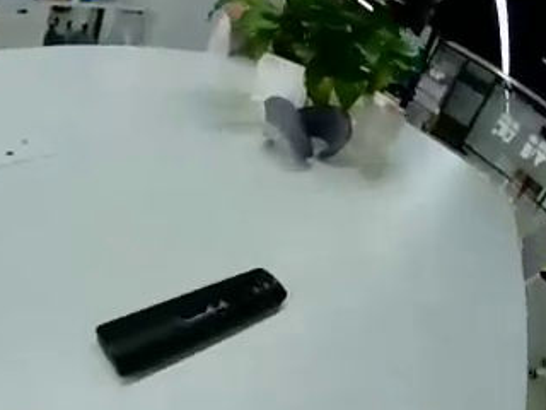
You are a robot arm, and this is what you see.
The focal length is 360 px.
Operator: To get the long black remote sharp after focusing on the potted plant, would the focus have to move closer in?
Robot: yes
Operator: After swapping the long black remote with the potted plant, is the potted plant on the left or right side of the long black remote, as seen by the camera?
Robot: left
Operator: For a person standing opposite the camera and facing it, which side of the long black remote is the potted plant on from their point of view, right or left?
Robot: left
Operator: Would the potted plant need a longer hook than the long black remote to pull it in to the camera?
Robot: yes
